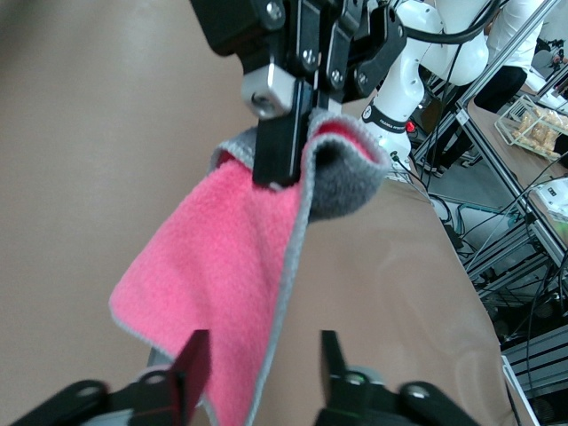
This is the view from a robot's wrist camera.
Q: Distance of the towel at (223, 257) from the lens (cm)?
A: That's 18.2 centimetres.
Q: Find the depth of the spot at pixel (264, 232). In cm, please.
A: Close to 16.7 centimetres.
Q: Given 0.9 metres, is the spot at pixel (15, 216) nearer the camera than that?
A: yes
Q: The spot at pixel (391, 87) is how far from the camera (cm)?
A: Roughly 95.4 centimetres from the viewpoint.
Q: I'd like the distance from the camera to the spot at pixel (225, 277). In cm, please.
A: The camera is 18.0 centimetres from the spot at pixel (225, 277).
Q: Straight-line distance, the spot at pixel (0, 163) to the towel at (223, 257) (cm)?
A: Straight line: 61.3 centimetres.
